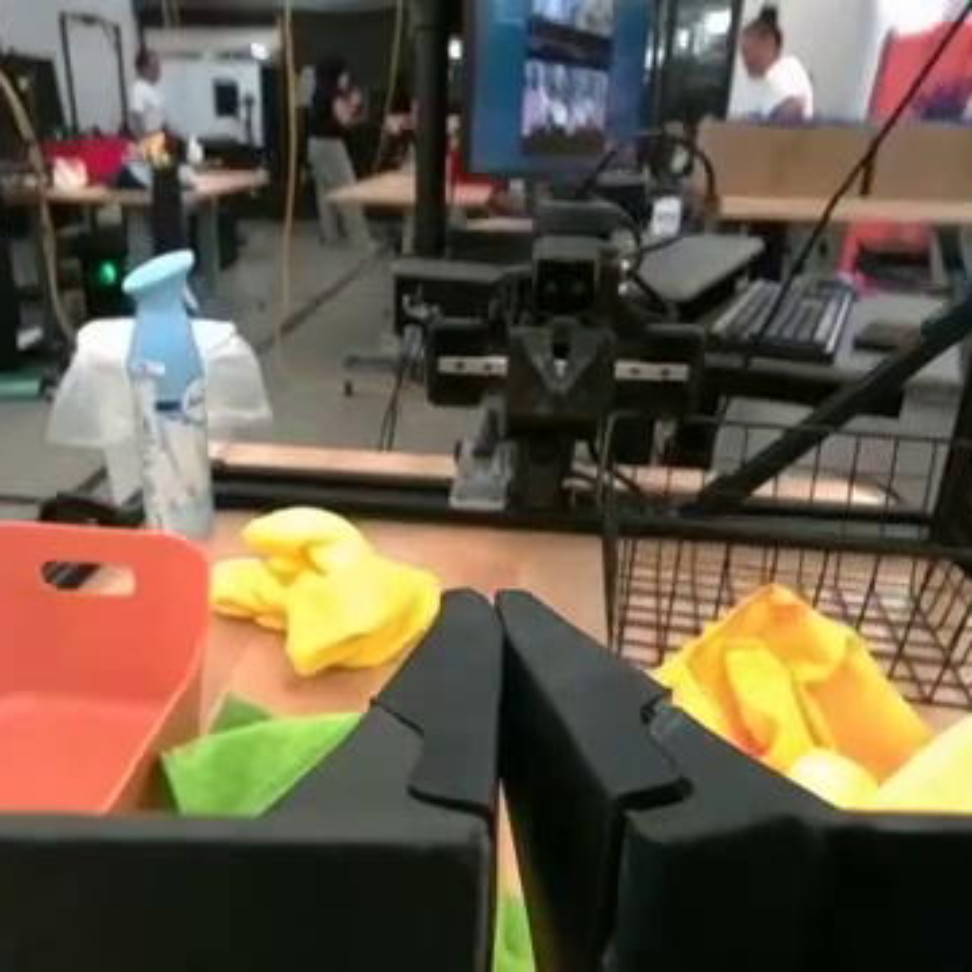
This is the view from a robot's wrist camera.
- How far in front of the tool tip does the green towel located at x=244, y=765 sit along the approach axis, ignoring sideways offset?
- Approximately 26.8 cm.
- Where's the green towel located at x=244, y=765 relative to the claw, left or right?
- For the green towel located at x=244, y=765, it's left.
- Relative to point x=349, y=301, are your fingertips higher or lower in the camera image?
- The fingertips are lower in the camera image.
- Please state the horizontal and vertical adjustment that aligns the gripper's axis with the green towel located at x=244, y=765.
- Go 9.4 cm to the left and 22.0 cm down.
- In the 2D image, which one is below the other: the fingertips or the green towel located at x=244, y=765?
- In the 2D image, the green towel located at x=244, y=765 is below the fingertips.
